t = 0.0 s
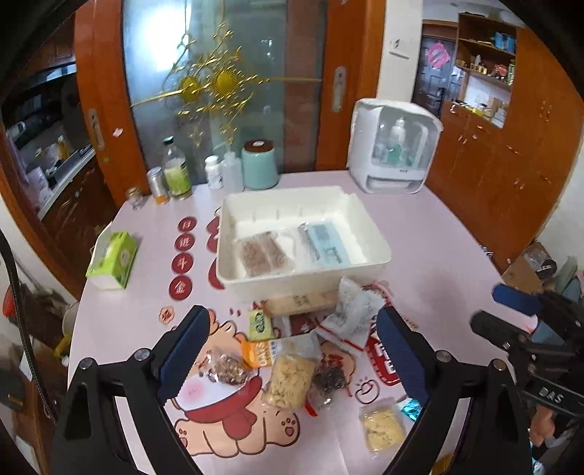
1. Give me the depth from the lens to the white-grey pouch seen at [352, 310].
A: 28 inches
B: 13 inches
B
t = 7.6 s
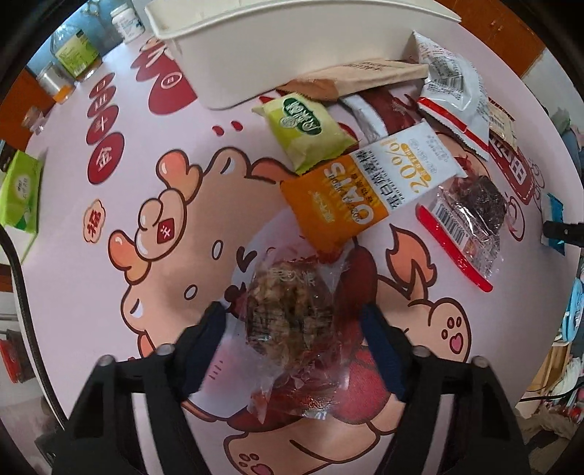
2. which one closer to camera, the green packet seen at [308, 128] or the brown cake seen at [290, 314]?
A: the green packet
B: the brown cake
B
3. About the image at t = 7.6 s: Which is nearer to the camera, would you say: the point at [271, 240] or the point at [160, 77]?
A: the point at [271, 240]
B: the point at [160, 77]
A
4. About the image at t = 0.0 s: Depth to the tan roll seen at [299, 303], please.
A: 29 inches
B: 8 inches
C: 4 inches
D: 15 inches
D
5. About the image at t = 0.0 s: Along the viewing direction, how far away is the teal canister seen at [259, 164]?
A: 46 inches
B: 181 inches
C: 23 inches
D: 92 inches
C
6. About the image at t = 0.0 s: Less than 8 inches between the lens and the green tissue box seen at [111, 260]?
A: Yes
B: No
B
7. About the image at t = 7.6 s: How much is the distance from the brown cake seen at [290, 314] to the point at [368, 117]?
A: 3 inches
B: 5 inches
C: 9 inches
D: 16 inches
B
